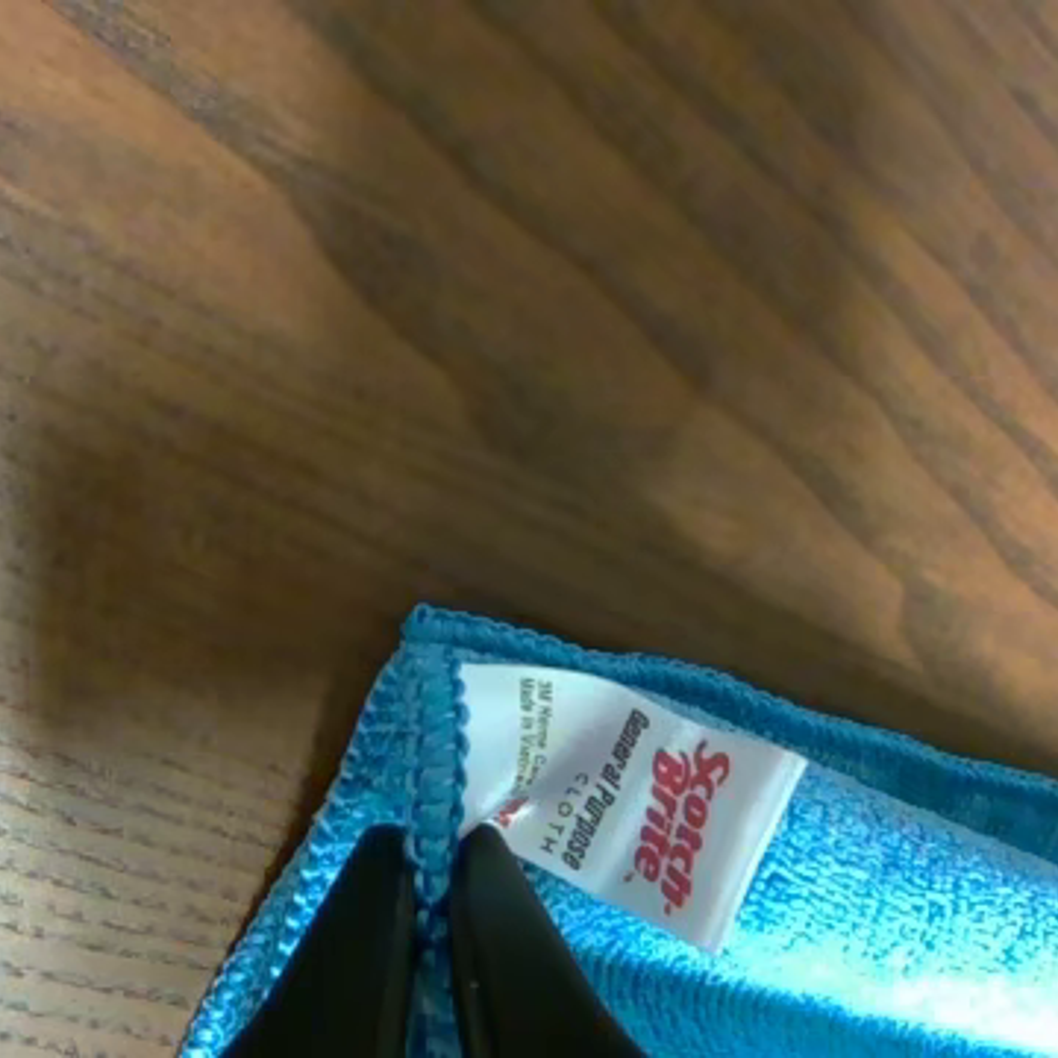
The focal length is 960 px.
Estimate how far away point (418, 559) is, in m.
0.117
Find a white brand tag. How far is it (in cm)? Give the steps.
Location: (630, 797)
Opposite edges: (469, 720), (759, 856)
Size in pixels = √((759 - 469)² + (856 - 720)²) = 320 px
Real size ≈ 3.7 cm
Distance from the camera = focal length · real size / size in pixels = 960 · 3.7 / 320 = 11.1 cm
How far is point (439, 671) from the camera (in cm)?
11.3
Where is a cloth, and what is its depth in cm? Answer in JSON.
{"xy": [983, 915], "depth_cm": 14.6}
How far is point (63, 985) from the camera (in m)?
0.114
